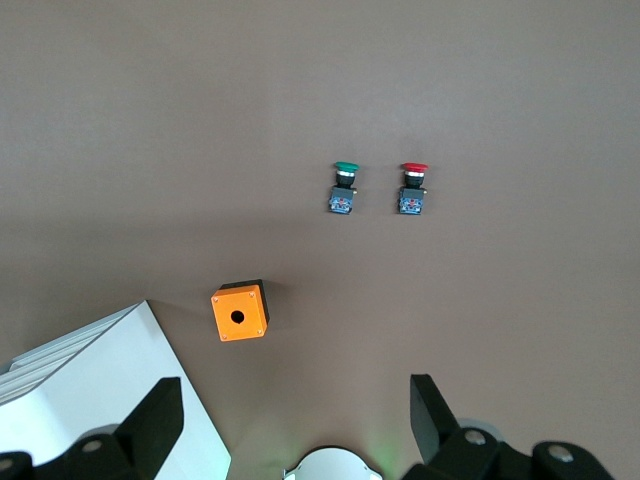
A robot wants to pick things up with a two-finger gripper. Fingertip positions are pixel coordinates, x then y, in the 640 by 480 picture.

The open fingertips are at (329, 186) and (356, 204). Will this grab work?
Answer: Yes

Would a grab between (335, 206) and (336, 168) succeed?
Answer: No

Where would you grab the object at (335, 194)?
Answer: [[326, 184], [360, 191]]

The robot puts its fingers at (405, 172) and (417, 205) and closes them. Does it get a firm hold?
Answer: No

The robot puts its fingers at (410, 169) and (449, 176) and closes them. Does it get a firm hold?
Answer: No

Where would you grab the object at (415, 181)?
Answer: [[394, 186], [428, 191]]

